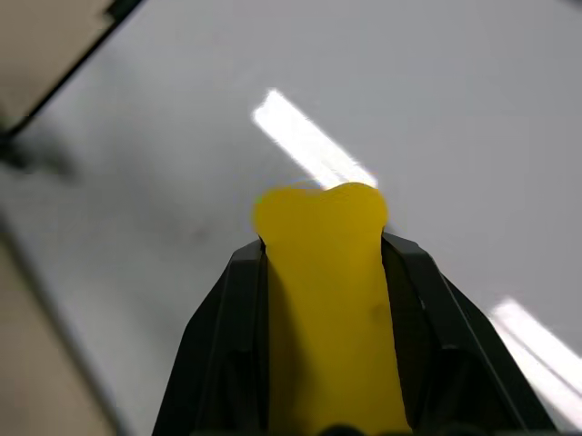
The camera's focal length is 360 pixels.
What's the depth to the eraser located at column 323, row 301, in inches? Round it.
It's roughly 3 inches from the lens.
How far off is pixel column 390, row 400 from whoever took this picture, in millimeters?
77 millimeters, roughly.
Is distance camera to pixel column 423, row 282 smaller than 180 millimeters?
Yes.
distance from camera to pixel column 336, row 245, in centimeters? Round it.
It's about 9 centimeters away.
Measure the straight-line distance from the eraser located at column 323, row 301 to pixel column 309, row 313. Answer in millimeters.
That's roughly 4 millimeters.
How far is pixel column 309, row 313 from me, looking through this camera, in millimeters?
Around 86 millimeters.
